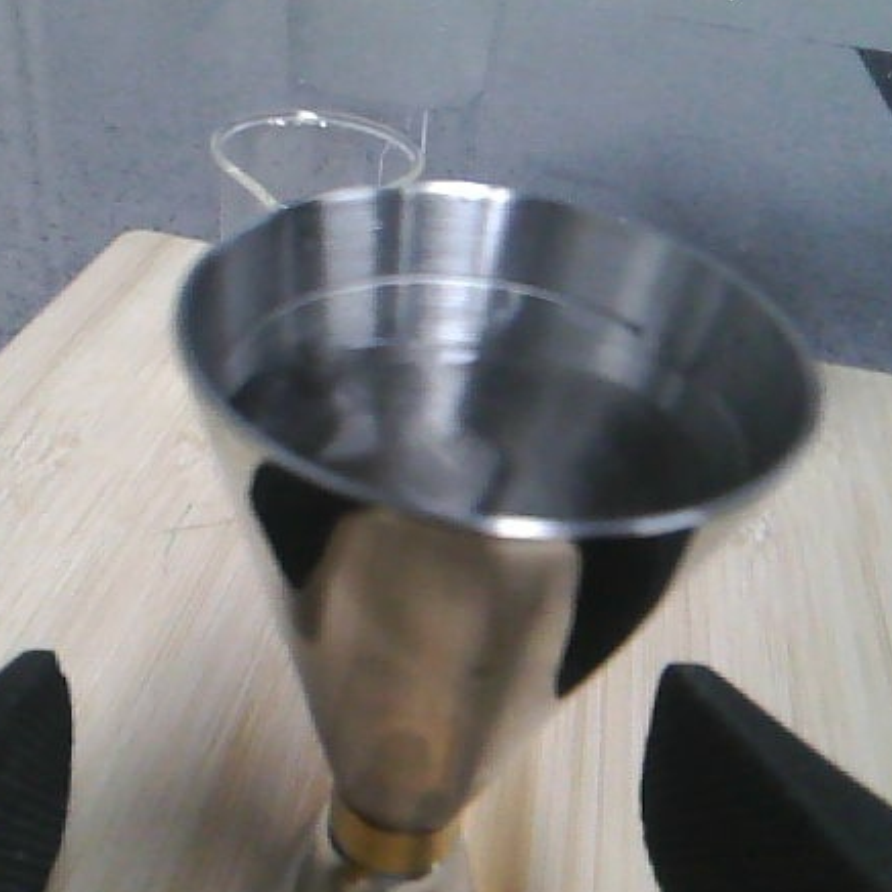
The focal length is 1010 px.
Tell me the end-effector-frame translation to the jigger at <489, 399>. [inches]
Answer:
Go 0.6 in to the right, 1.2 in up and 0.9 in forward.
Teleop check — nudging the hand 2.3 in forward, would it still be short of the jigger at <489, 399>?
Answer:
nope
